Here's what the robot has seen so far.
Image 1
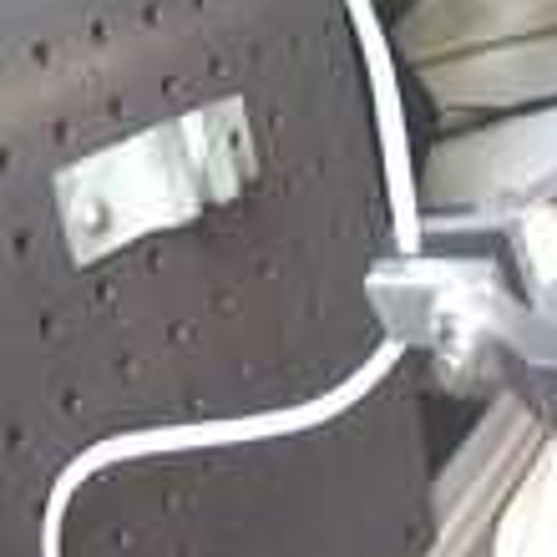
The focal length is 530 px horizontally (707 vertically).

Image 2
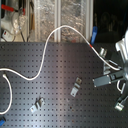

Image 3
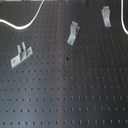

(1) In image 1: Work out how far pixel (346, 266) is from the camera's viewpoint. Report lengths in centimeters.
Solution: approximately 28.0 cm
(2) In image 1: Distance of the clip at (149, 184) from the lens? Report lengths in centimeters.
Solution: approximately 20.3 cm
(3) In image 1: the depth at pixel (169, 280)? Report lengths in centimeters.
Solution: approximately 22.0 cm
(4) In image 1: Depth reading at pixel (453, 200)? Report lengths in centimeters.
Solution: approximately 105.4 cm
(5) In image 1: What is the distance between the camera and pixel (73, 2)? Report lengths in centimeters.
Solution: approximately 19.0 cm
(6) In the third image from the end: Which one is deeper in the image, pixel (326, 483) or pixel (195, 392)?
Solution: pixel (326, 483)
